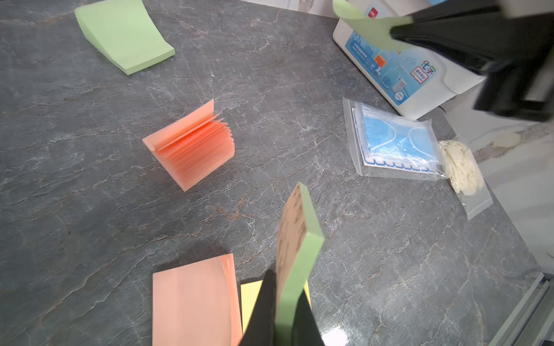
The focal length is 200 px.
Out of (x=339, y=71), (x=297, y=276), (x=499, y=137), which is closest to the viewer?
(x=297, y=276)

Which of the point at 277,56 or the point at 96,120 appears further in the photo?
the point at 277,56

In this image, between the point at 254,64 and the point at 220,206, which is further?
the point at 254,64

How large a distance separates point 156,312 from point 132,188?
120 mm

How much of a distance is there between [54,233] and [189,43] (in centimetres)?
29.2

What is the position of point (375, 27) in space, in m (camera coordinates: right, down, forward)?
(0.082, -0.112, 0.158)

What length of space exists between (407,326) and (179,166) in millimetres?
350

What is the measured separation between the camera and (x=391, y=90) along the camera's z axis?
0.424m

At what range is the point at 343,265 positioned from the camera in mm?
265

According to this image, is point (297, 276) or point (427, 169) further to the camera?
point (427, 169)

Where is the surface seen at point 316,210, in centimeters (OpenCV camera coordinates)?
(5.7, 5.1, 28.3)

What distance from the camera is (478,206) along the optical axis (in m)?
0.412

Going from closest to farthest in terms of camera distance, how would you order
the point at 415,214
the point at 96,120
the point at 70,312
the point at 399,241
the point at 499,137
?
the point at 70,312 < the point at 96,120 < the point at 399,241 < the point at 415,214 < the point at 499,137

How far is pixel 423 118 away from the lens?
475 mm

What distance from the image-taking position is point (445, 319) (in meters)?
0.287

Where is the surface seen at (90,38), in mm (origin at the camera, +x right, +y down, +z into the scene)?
(-238, -161, 253)

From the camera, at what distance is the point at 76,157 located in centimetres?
21.2

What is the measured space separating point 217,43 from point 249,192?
0.843 ft

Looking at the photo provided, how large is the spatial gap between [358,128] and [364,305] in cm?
27.1

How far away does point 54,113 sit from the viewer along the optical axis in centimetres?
22.1

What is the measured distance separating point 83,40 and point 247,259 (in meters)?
0.344

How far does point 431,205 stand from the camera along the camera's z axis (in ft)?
1.208

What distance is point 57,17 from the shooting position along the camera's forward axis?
262 mm
